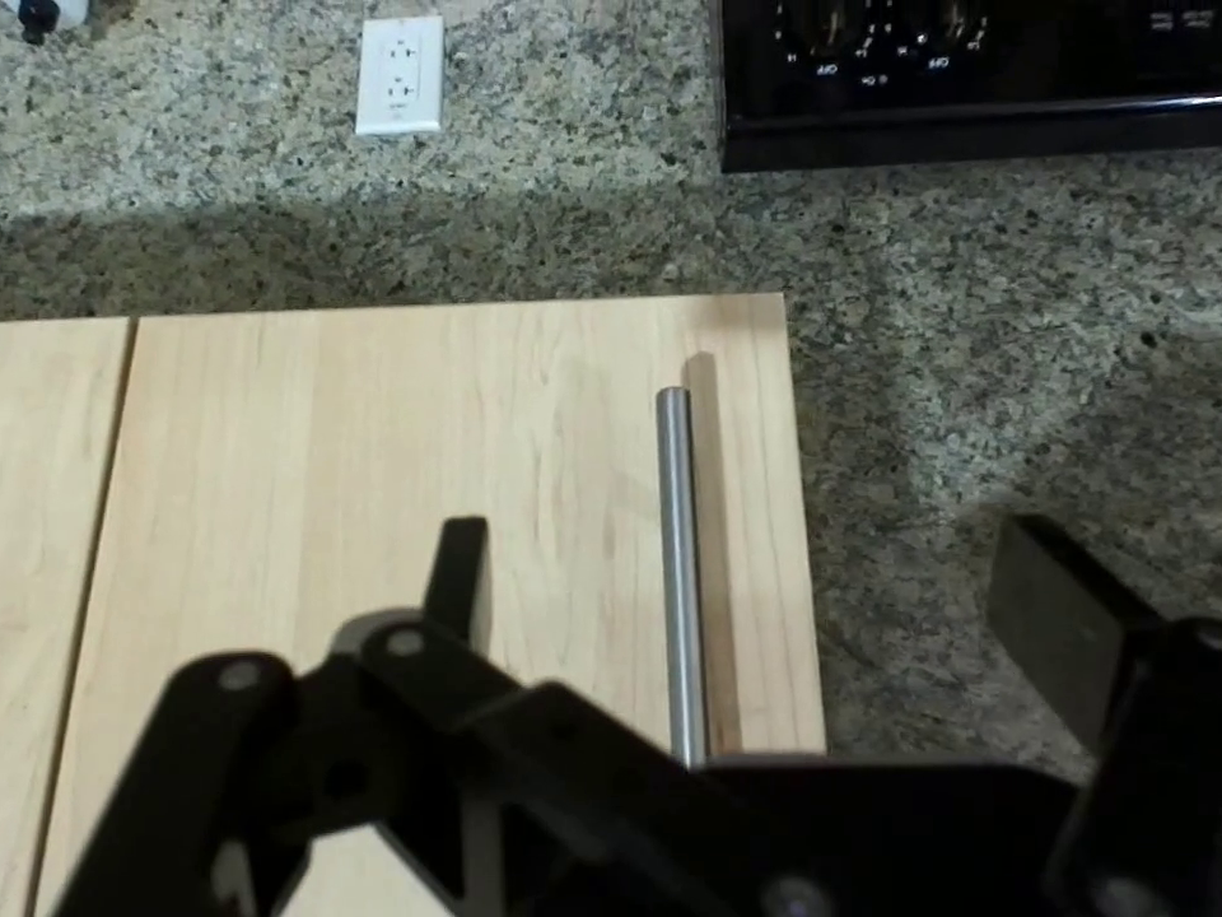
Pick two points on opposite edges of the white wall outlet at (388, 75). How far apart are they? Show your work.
True span: about 7.0 cm
Edges: (358, 75), (442, 75)
Span in the image = 442 - 358 = 84 px
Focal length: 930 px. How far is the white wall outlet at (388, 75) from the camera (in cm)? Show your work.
Distance from the camera = focal length * true span / span in the image = 930 * 7.0 / 84 = 77.5 cm
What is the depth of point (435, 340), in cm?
35.3
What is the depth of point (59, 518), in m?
0.337
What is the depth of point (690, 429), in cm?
30.6
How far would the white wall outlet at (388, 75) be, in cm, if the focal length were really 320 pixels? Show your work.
Distance from the camera = focal length * true span / span in the image = 320 * 7.0 / 84 = 26.7 cm
